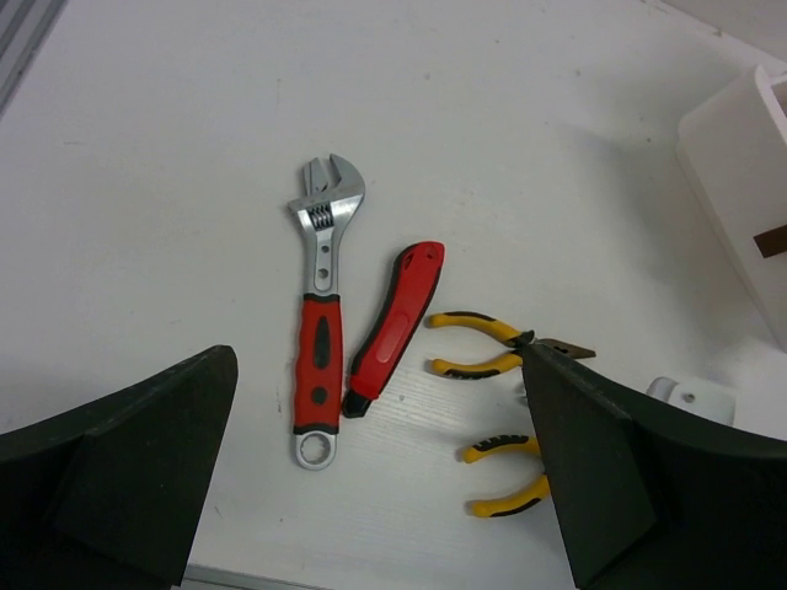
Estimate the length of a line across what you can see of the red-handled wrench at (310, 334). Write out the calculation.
True span ~ 24.9 cm
Opposite edges: (297, 460), (331, 154)
Apparent span = sqrt((331 - 297)**2 + (460 - 154)**2) = 308 px
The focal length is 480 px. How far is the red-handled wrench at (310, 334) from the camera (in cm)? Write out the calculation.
Distance = focal length * true span / apparent span = 480 * 24.9 / 308 = 38.8 cm
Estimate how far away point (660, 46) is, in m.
0.565
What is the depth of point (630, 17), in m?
0.562
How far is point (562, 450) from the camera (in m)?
0.116
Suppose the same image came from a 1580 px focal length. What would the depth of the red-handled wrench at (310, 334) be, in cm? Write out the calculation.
Distance = focal length * true span / apparent span = 1580 * 24.9 / 308 = 127.7 cm
